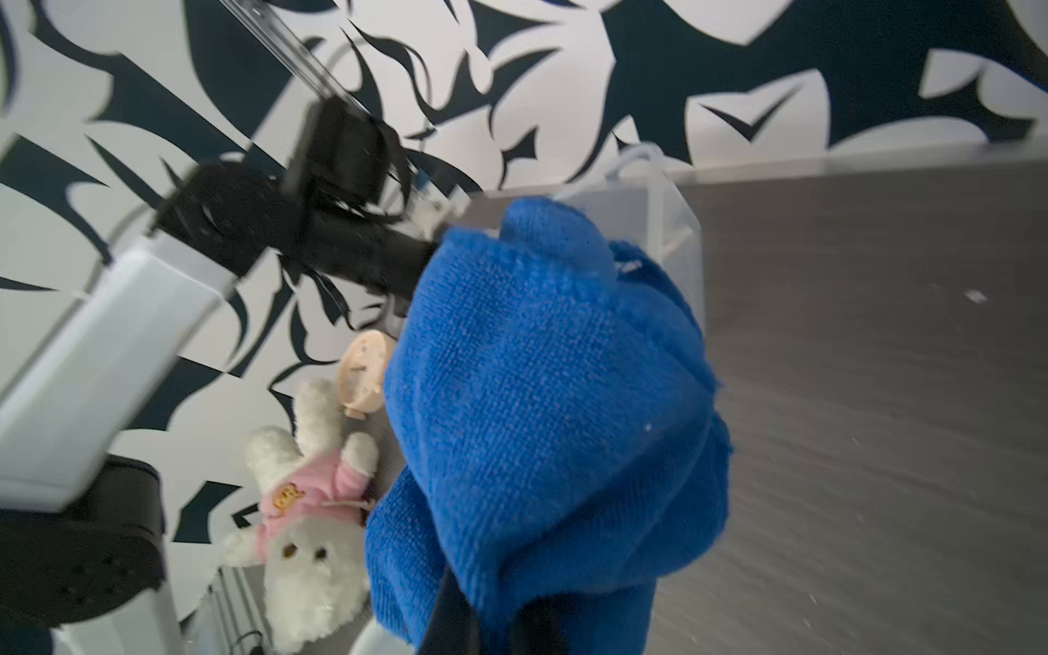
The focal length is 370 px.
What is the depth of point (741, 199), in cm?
39.1
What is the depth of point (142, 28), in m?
0.478
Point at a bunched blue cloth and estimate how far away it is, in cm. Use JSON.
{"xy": [556, 409], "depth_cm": 6.6}
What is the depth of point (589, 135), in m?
0.484
